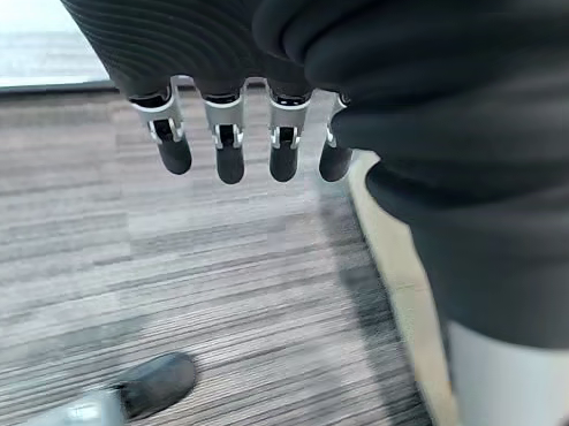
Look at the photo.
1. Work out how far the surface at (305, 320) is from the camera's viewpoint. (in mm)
~598 mm.
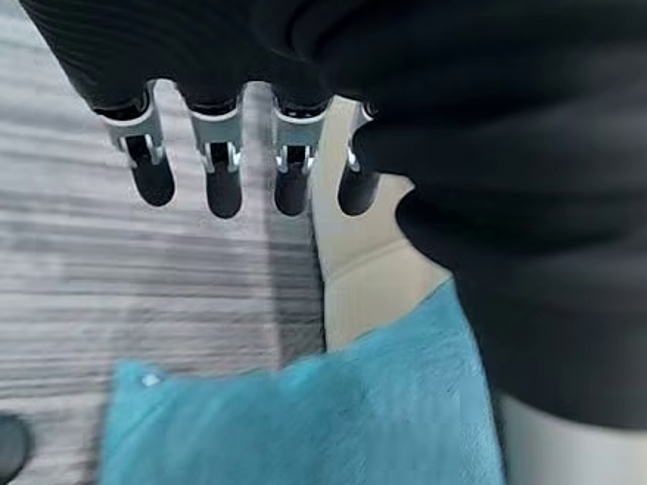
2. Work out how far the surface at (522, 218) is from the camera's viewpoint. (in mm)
~62 mm.
